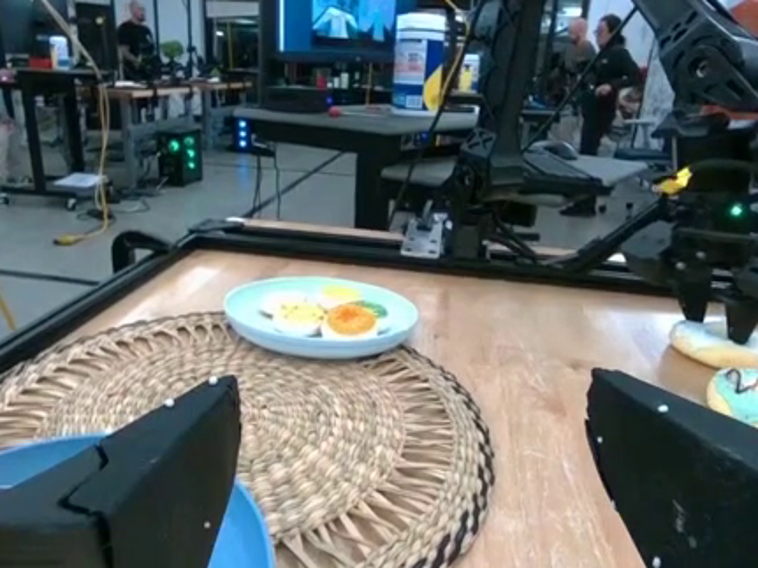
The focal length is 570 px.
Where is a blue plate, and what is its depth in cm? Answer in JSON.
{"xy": [252, 324], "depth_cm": 51.0}
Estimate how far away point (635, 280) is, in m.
0.70
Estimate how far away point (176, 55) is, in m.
4.78
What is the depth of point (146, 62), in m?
4.31
